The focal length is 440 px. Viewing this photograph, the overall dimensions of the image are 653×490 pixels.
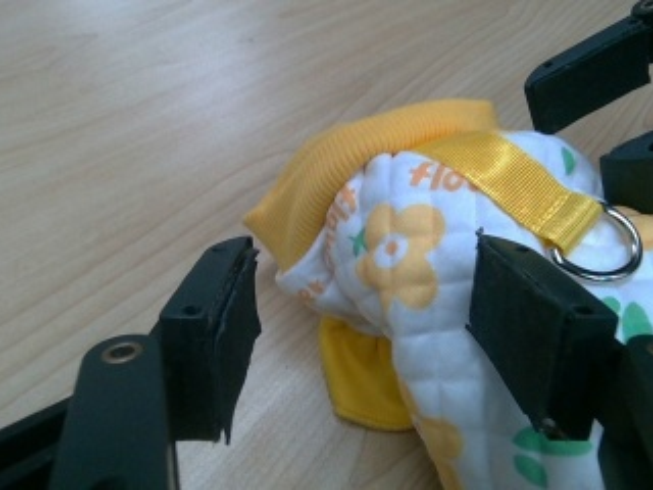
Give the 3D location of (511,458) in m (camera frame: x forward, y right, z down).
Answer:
(0.087, 0.036, 0.042)

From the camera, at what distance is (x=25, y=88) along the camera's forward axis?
0.24 meters

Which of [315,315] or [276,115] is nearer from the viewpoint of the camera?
[315,315]

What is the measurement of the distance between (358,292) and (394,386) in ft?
0.17

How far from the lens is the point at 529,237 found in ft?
0.34

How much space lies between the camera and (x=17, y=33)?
0.876 ft

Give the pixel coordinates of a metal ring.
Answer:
(633, 241)

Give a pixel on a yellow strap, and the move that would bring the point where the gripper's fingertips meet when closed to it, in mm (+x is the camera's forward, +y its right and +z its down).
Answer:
(509, 178), offset (3, 40, -25)

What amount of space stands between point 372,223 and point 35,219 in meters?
0.16

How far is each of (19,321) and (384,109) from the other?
209 mm

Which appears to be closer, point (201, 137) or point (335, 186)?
point (335, 186)

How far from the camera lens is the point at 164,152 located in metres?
0.23

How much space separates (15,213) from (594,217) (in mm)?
224

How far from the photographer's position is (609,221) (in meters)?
0.11

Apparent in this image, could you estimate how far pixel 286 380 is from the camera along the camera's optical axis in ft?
0.55

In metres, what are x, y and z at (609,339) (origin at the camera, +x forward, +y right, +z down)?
(0.067, 0.042, 0.014)

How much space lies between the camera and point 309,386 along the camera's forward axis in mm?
167

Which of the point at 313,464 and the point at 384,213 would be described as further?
the point at 313,464

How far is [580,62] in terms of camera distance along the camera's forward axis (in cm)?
14.9
